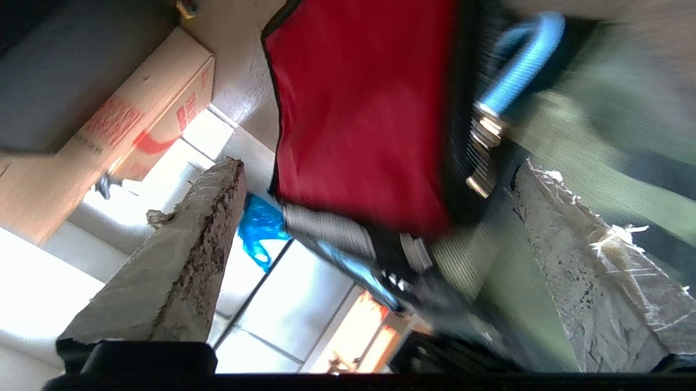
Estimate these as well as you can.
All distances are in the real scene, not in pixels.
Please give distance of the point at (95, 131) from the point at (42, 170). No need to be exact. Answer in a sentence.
The point at (95, 131) and the point at (42, 170) are 8cm apart.
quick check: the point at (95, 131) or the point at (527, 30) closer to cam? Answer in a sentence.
Of the point at (95, 131) and the point at (527, 30), the camera is closer to the point at (527, 30).
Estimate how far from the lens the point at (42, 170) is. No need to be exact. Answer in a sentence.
The point at (42, 170) appears at a camera distance of 46cm.
